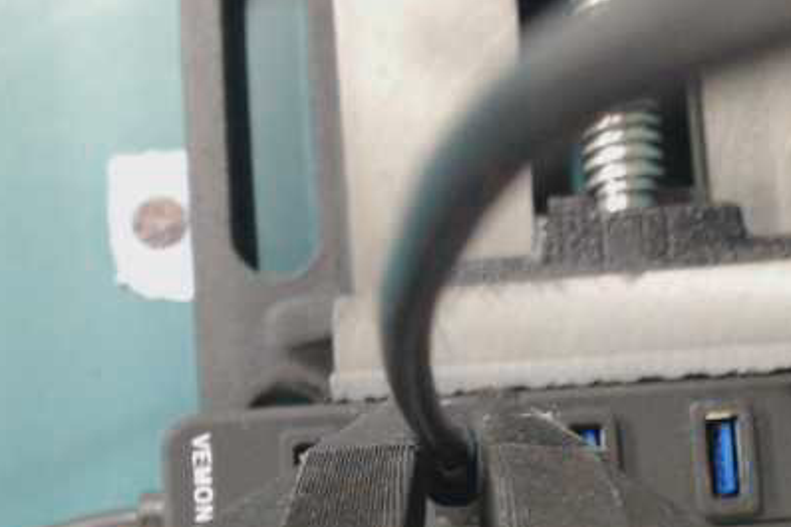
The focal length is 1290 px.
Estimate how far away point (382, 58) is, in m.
0.23
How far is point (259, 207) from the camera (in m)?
0.26
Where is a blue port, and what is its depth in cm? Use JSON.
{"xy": [720, 428], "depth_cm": 19.8}
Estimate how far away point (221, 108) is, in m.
0.25
